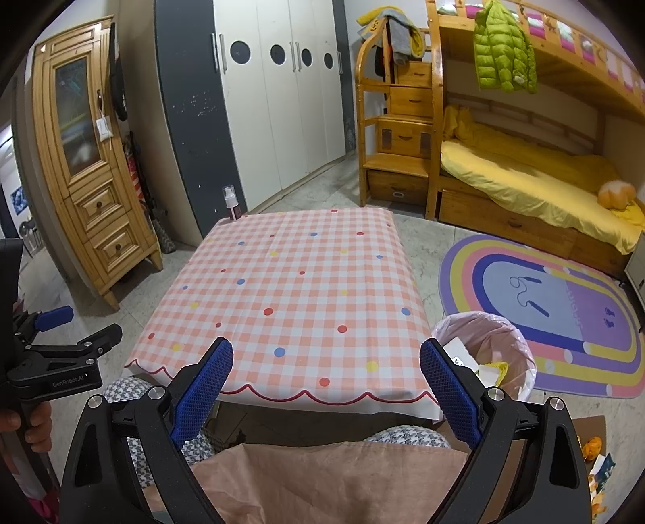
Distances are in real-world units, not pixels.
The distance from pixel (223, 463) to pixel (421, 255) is 1135 millimeters.
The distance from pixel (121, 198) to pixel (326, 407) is 1291 millimeters.
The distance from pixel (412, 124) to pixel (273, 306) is 1578 millimeters.
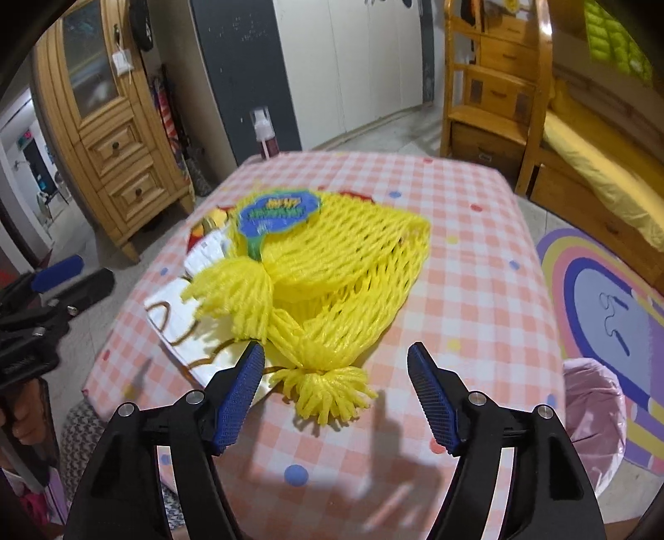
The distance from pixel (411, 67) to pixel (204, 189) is 1833 millimeters.
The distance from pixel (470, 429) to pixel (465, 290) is 150 millimeters.
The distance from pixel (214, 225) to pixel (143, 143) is 999 millimeters.
